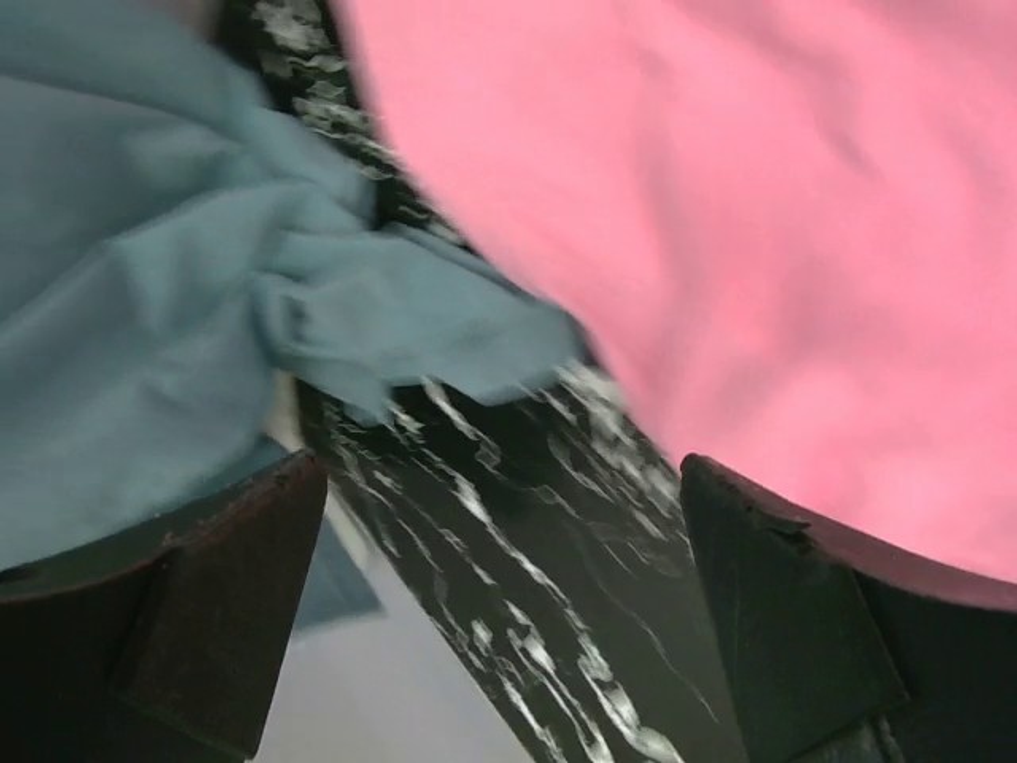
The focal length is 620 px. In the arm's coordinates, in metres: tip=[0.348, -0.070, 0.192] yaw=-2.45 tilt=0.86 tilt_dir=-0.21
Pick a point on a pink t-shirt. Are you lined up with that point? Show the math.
Pink t-shirt: at (760, 191)
Going straight down, the gripper lands at: (716, 366)
Offset right in the picture ≈ 0.011 m
Offset up in the picture ≈ 0.076 m
Picture right, in the arm's axes = (cos(yaw), sin(yaw)) = (cos(-2.45), sin(-2.45)) = (-0.770, -0.638)
Picture up, in the arm's axes = (-sin(yaw), cos(yaw)) = (0.638, -0.770)
Move = offset right * picture right + offset up * picture up = 0.011 * (-0.770, -0.638) + 0.076 * (0.638, -0.770) = (0.040, -0.066) m
New position = tip + move = (0.348, -0.070) + (0.040, -0.066) = (0.388, -0.136) m
Distance to move = sqrt(0.040^2 + (-0.066)^2) = 0.077 m
Lined up (within 0.02 m)? 0.077 >= 0.02, so no
